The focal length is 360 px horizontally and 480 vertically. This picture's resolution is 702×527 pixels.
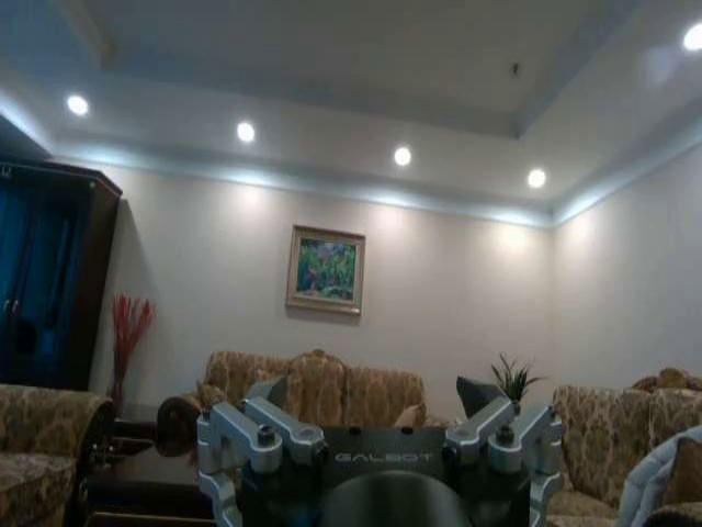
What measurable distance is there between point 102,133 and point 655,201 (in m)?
5.163

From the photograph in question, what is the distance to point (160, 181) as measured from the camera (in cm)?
374.5

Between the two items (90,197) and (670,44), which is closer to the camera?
(670,44)

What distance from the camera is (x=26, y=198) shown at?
318.4 centimetres

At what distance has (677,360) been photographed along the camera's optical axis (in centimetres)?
253.9

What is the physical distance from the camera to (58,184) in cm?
319.5

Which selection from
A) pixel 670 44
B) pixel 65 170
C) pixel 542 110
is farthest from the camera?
pixel 65 170

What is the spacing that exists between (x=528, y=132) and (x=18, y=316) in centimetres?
453.2

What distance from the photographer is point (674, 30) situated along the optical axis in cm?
215.2

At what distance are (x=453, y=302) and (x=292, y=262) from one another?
1.763m

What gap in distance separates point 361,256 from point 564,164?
210.9cm

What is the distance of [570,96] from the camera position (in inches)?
105.11

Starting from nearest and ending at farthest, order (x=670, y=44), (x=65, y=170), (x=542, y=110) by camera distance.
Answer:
(x=670, y=44)
(x=542, y=110)
(x=65, y=170)

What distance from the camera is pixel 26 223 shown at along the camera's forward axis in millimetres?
3170

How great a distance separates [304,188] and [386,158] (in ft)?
3.057

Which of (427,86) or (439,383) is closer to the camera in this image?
(427,86)

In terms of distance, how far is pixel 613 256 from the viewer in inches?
126.78

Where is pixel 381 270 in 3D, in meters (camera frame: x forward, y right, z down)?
(3.846, 0.277, 0.020)

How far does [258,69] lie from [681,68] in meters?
3.020

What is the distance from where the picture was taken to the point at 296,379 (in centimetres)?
317.2

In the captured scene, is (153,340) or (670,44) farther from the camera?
(153,340)

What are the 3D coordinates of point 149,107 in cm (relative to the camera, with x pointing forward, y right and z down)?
(323.4, -188.2, -110.2)

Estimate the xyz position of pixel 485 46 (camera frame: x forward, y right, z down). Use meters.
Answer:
(2.486, 0.908, -1.161)
